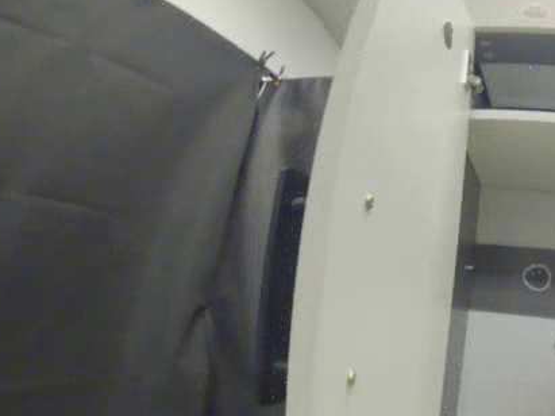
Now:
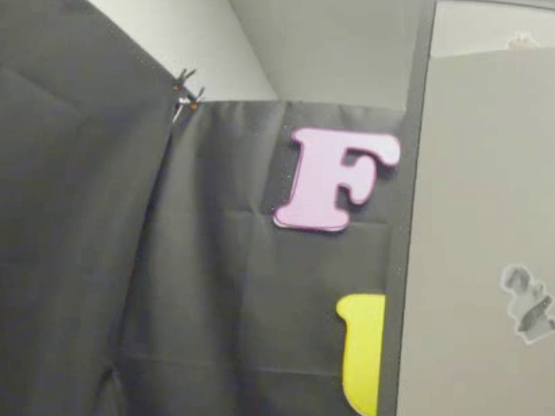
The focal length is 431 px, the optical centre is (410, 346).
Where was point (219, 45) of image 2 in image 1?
[295, 29]
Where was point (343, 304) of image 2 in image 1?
hidden
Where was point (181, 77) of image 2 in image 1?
[261, 58]
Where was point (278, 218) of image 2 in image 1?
hidden
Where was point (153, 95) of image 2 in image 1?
[237, 74]
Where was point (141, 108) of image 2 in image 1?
[227, 86]
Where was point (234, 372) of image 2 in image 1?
hidden
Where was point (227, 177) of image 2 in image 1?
[311, 142]
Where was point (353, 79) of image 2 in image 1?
hidden
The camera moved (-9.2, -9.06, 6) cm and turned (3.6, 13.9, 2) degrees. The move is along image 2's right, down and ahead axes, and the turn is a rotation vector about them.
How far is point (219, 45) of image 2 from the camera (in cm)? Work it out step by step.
Same point in image 1: (295, 29)
Lens distortion: too large to triangulate
Estimated depth ≈ 155.3 cm
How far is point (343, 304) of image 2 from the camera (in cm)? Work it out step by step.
Same point in image 1: hidden, so can't triangulate
Estimated depth ≈ 95.8 cm
